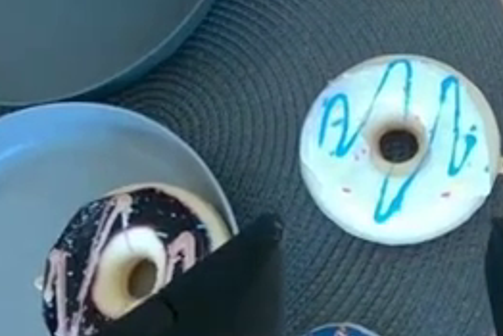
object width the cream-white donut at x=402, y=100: 8 cm
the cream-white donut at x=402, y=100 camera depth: 26 cm
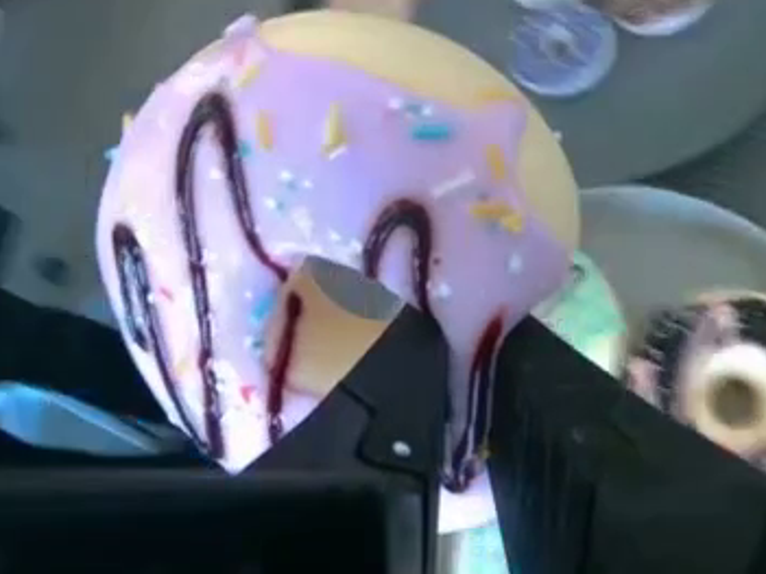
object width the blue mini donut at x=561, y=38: 5 cm
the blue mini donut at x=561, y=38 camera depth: 35 cm
